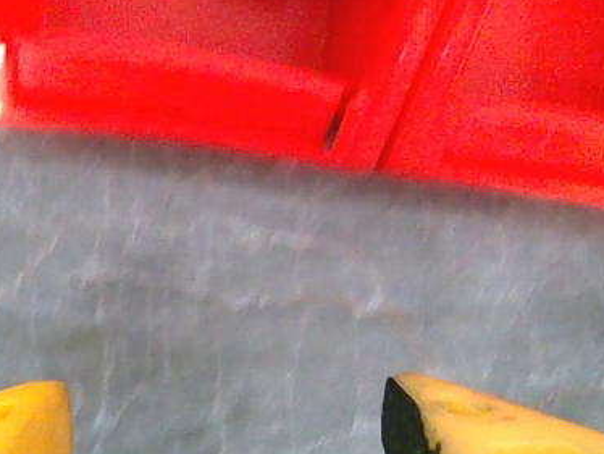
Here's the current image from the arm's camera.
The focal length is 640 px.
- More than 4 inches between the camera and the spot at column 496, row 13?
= yes
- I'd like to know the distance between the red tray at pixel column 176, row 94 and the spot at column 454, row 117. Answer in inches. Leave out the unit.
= 3.0
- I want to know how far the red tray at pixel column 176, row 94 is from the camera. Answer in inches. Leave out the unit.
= 6.6
